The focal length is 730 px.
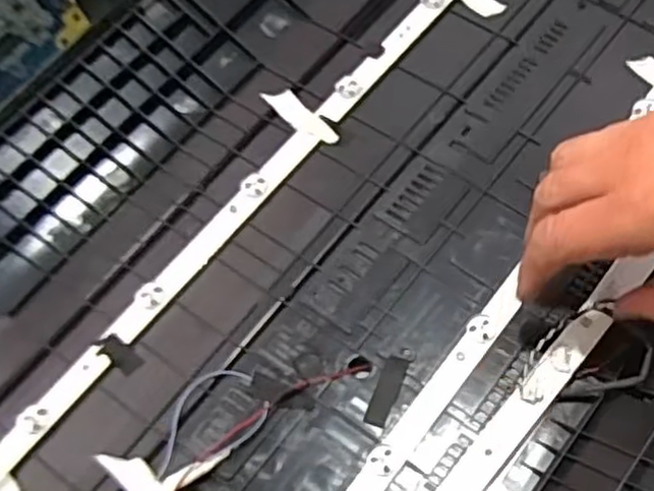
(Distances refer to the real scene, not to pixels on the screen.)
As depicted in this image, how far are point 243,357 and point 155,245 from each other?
3.59 inches

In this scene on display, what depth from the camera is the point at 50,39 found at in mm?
552

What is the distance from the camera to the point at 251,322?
0.41 m

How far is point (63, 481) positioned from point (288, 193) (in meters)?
0.19

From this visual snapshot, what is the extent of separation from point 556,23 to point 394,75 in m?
0.11

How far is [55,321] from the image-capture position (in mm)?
439

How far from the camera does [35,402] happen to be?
0.41m

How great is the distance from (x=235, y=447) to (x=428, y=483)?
99mm

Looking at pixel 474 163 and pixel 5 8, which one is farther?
pixel 5 8

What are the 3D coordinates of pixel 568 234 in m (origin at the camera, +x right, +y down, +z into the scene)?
(0.098, -0.005, 0.291)

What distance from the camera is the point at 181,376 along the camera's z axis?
0.40 metres

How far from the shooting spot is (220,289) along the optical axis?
426mm

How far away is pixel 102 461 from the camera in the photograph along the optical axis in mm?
385

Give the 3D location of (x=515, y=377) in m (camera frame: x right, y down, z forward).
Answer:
(0.096, 0.067, 0.363)

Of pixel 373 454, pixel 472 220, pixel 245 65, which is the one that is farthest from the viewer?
pixel 245 65

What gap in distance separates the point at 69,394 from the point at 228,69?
218 millimetres

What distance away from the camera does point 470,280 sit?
1.298 ft

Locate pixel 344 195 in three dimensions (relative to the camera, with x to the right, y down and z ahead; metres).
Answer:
(0.012, -0.027, 0.439)

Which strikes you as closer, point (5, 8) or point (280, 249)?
point (280, 249)

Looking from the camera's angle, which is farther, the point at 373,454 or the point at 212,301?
the point at 212,301

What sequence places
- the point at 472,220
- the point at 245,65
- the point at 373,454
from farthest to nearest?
the point at 245,65 → the point at 472,220 → the point at 373,454

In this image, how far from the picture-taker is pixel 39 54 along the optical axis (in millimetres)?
551

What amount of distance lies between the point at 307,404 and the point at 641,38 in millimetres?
305
